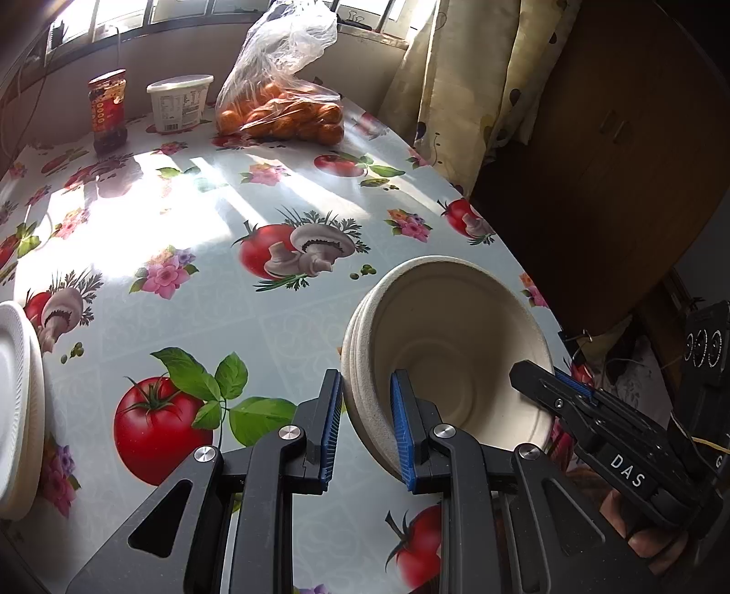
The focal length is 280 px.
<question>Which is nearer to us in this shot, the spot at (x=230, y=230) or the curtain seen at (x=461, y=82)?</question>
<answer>That's the spot at (x=230, y=230).</answer>
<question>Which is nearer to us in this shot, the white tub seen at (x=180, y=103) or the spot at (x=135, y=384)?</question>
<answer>That's the spot at (x=135, y=384).</answer>
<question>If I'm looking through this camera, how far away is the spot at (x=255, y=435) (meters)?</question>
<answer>It's roughly 0.138 meters from the lens.</answer>
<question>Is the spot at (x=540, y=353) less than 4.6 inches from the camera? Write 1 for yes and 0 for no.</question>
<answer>0</answer>
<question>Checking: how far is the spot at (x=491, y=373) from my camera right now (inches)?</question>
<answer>Estimated at 6.6 inches.</answer>
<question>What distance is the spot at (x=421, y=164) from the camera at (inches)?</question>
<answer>14.8 inches, roughly.</answer>
